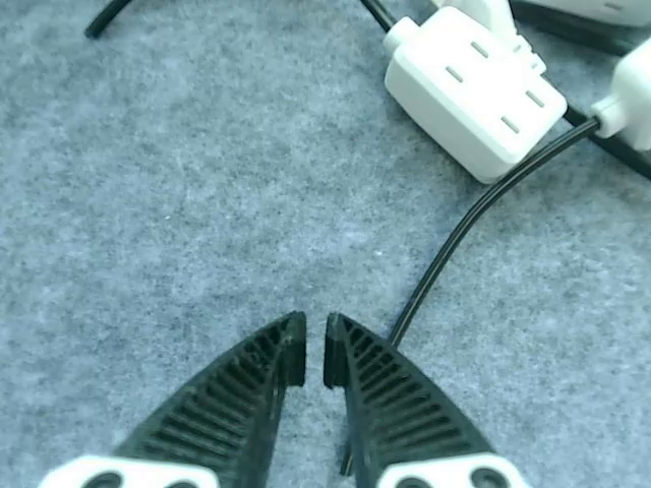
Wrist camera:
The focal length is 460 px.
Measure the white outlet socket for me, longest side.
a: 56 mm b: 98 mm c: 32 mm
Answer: a: 56 mm
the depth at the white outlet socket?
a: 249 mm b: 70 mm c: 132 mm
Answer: c: 132 mm
